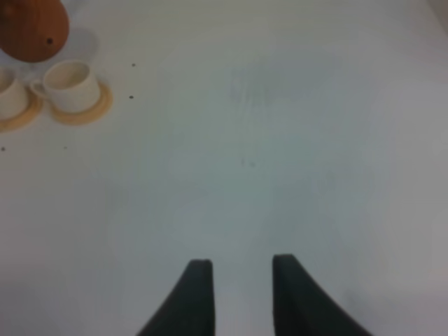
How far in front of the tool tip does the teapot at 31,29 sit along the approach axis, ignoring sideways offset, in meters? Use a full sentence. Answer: For the fingertips to be even with the teapot at 31,29, the arm must advance 0.384 m.
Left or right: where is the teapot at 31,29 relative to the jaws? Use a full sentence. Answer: In this image, the teapot at 31,29 sits on the gripper's left.
